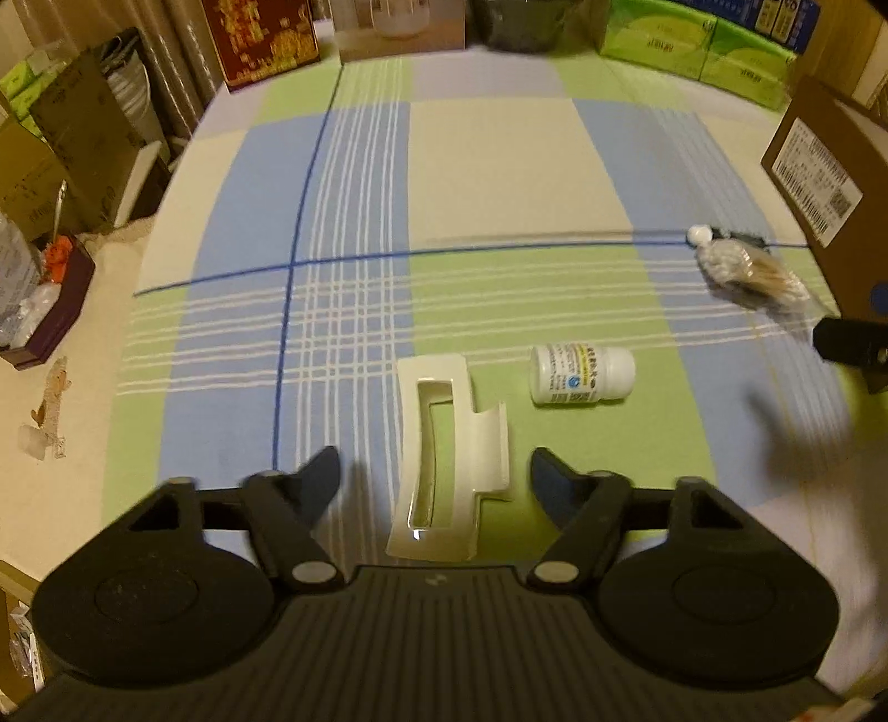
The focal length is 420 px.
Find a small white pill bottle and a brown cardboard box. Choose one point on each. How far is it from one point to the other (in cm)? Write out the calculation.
Small white pill bottle: pixel (565, 372), depth ≈ 17.6 cm
Brown cardboard box: pixel (109, 144), depth ≈ 72.6 cm
Gap in the image plane ≈ 107.3 cm
Depth gap = 72.6 − 17.6 = 55.0 cm
Straight-line distance = √(gap in the image plane² + depth gap²) = √(107.3² + 55.0²) = 120.6 cm
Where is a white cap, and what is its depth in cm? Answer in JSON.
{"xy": [617, 362], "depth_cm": 17.7}
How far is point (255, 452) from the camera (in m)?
0.190
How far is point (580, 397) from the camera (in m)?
0.181
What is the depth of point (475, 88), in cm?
31.9
